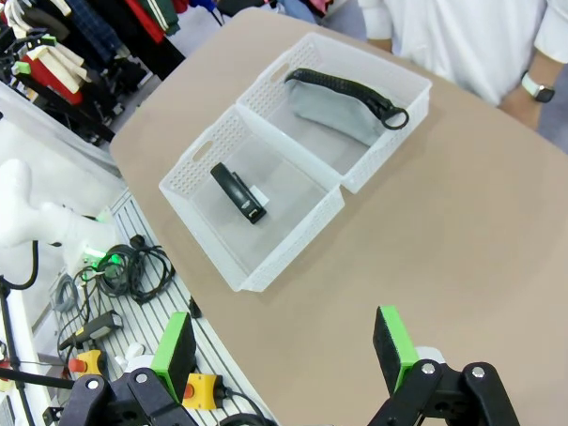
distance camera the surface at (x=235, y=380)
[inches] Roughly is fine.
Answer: Relative to the camera, the surface at (x=235, y=380) sits at a depth of 25in.
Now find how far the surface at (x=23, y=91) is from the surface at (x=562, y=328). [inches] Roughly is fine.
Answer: Measured point to point, the surface at (x=562, y=328) and the surface at (x=23, y=91) are 119in apart.
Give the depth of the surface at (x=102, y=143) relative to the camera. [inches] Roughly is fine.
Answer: From the lens, the surface at (x=102, y=143) is about 98in away.
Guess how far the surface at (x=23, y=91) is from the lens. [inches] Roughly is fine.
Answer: The distance from the camera to the surface at (x=23, y=91) is 75in.
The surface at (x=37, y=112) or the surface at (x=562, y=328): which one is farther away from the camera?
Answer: Of the surface at (x=37, y=112) and the surface at (x=562, y=328), the one farther from the camera is the surface at (x=37, y=112).
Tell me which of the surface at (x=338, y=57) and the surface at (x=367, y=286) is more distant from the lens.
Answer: Of the surface at (x=338, y=57) and the surface at (x=367, y=286), the more remote from the camera is the surface at (x=338, y=57).
